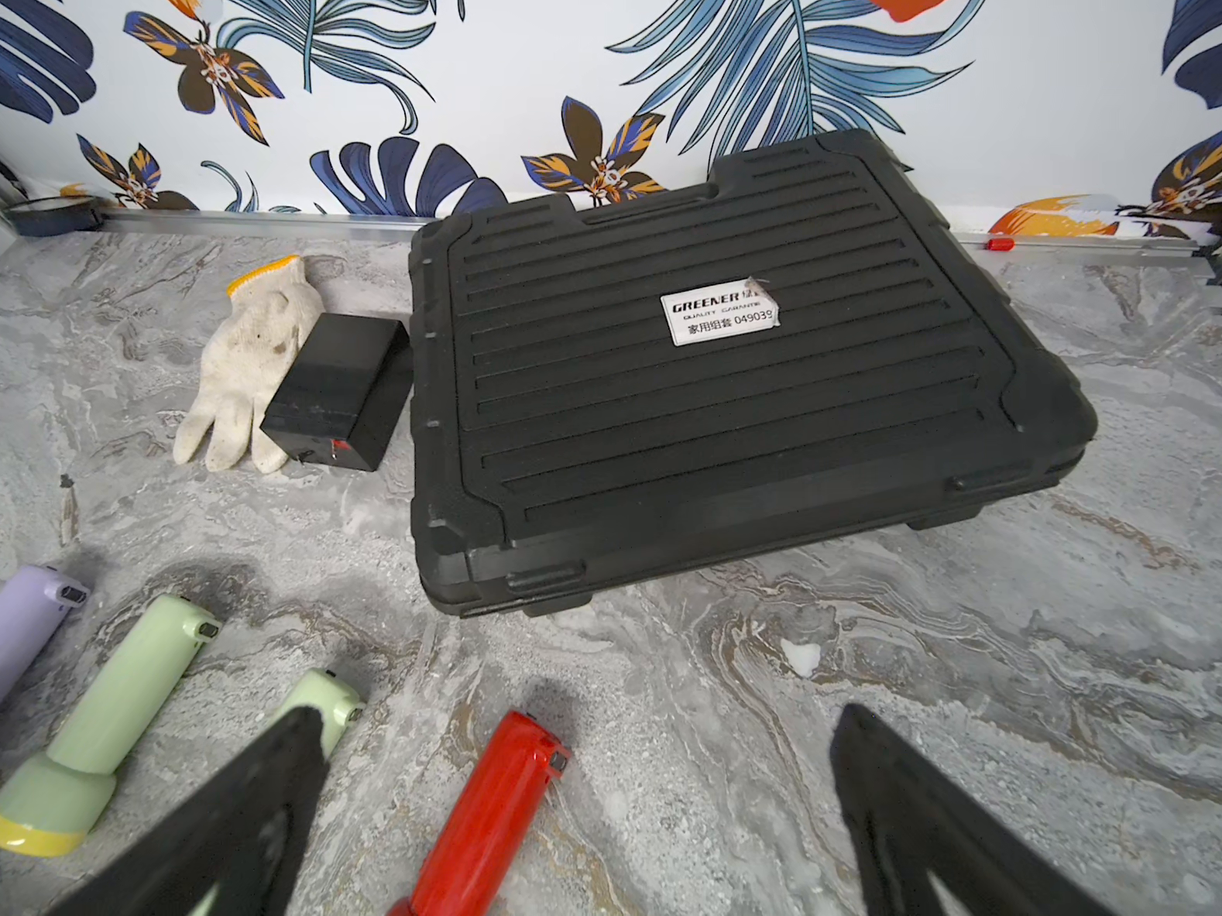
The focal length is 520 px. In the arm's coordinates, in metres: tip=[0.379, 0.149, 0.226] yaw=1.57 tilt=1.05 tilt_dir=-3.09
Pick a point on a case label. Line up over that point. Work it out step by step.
Case label: at (720, 316)
Going straight down, the gripper lands at: (615, 783)
Gap right in the picture: about 0.073 m
Gap up in the picture: about 0.226 m
Picture right, in the arm's axes = (cos(yaw), sin(yaw)) = (cos(1.57), sin(1.57)) = (0.001, 1.000)
Picture up, in the arm's axes = (-sin(yaw), cos(yaw)) = (-1.000, 0.001)
Move = gap right * picture right + gap up * picture up = 0.073 * (0.001, 1.000) + 0.226 * (-1.000, 0.001) = (-0.226, 0.073) m
Goal = tip + move = (0.379, 0.149) + (-0.226, 0.073) = (0.153, 0.222) m
Length of the move = sqrt((-0.226)^2 + 0.073^2) = 0.237 m
Lined up to begin with (within 0.02 m)? 0.237 >= 0.02, so no
